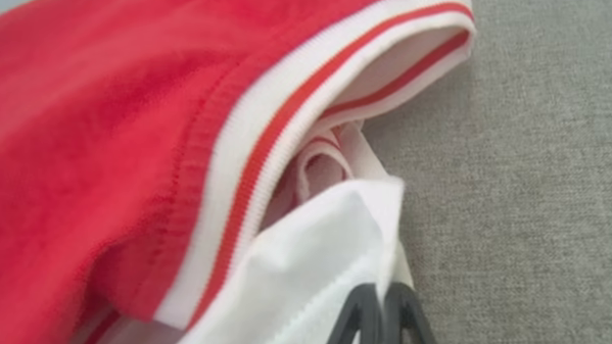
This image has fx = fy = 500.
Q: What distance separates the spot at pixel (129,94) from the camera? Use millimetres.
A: 115
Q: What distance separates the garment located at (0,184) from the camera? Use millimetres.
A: 105
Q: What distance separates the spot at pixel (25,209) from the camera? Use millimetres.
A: 105
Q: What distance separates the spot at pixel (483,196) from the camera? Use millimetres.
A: 134
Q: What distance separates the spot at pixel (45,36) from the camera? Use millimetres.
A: 152
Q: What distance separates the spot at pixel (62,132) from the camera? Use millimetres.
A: 111
